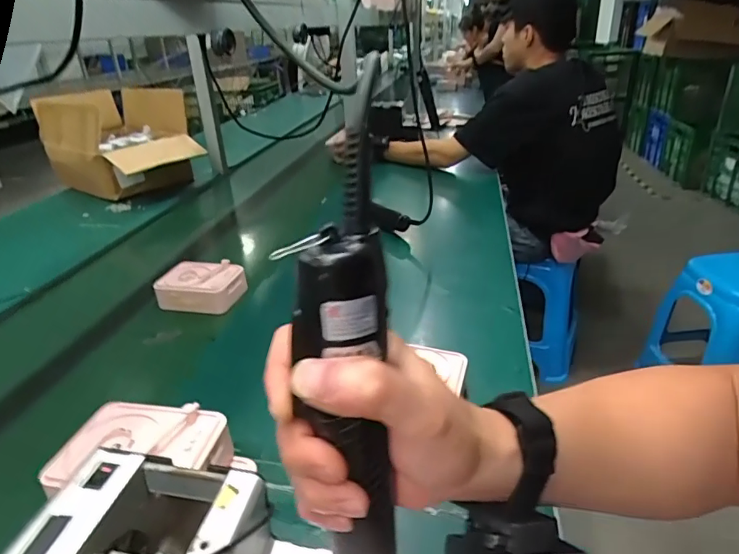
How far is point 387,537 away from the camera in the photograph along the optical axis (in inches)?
10.17

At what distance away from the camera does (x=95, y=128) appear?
1252mm

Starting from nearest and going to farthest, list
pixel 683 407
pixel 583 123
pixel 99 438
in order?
1. pixel 683 407
2. pixel 99 438
3. pixel 583 123

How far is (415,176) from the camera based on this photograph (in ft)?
4.71

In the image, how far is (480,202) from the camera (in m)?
1.29

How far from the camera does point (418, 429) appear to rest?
0.657 ft

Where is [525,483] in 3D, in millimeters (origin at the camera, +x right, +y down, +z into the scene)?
(80, 106, 252)

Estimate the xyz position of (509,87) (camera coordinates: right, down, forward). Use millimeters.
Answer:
(360, -488, 1272)

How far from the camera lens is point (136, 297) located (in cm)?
79.5

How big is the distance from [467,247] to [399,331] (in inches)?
9.23

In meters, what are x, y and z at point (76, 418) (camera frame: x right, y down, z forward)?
(-0.483, 0.234, 0.814)

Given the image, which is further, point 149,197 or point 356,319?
point 149,197

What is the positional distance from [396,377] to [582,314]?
1702 millimetres

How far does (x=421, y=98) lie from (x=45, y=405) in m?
1.43

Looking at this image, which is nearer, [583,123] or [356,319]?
[356,319]

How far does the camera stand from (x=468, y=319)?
28.35 inches

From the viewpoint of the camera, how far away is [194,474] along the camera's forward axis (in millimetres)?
329

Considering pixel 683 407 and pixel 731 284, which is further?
pixel 731 284

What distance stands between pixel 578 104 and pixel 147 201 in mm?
1158

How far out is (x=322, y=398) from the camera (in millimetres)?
185

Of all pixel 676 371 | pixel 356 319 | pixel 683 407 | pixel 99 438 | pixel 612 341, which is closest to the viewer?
pixel 356 319

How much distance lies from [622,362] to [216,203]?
151.5cm

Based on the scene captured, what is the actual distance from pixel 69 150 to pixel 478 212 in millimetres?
1107
